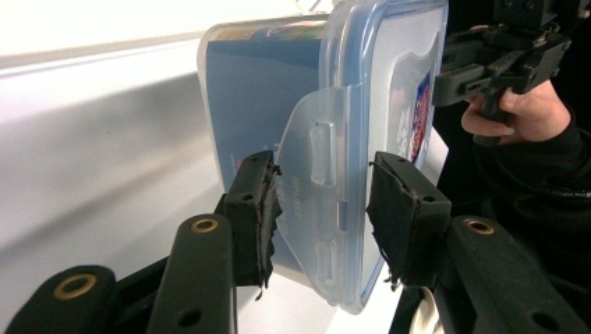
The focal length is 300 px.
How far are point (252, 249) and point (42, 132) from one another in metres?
0.14

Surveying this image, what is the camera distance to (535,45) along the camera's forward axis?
0.23m

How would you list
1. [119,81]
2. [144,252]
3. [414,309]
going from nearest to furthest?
[144,252], [119,81], [414,309]

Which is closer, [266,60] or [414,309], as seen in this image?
[266,60]

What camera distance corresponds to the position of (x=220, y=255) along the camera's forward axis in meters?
0.06

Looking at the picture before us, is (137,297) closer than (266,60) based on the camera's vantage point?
Yes

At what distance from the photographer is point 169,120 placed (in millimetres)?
200

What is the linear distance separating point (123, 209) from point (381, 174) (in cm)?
13.5

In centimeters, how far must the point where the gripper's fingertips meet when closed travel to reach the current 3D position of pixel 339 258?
3.2

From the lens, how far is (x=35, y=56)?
0.16 meters

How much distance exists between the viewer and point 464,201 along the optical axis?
17.41 inches

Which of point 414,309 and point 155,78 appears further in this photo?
point 414,309

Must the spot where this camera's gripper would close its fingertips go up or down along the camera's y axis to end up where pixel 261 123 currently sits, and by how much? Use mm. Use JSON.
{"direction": "up", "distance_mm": 20}

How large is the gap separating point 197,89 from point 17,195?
127 mm

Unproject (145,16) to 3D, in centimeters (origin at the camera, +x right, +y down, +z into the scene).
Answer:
(-10.5, -10.6, 21.0)

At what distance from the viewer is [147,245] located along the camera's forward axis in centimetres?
15.8

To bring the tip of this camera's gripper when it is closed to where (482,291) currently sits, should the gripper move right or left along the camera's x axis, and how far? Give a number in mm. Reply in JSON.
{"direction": "right", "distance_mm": 22}

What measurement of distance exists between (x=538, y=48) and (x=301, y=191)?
24.2 cm

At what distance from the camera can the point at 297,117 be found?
10.1 centimetres

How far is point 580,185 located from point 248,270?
387 mm

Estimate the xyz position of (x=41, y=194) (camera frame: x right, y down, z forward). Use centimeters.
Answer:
(-11.8, 1.3, 14.0)

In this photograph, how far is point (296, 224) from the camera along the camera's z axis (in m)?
0.13

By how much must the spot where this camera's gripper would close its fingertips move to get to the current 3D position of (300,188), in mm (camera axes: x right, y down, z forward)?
(-8, 6, 3)

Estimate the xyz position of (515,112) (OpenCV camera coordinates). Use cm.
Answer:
(19.5, -4.9, 26.7)

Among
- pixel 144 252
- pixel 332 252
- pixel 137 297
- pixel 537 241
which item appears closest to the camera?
pixel 137 297

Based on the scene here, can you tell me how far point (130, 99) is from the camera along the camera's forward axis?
18.9 cm

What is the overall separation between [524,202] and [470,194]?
0.09m
